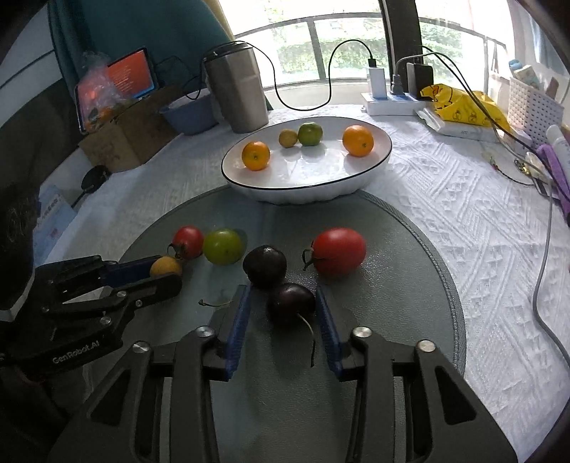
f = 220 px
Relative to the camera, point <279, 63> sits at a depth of 150.7 centimeters.
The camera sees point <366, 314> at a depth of 11.5 centimeters.
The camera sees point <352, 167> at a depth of 20.2 centimeters.
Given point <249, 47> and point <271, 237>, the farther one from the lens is point <249, 47>.
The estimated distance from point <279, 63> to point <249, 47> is 172.4 centimeters.
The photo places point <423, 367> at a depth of 5.3 centimeters.
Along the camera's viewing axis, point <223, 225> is 19.8 centimeters out.
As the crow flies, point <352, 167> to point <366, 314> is 14.4 centimeters.
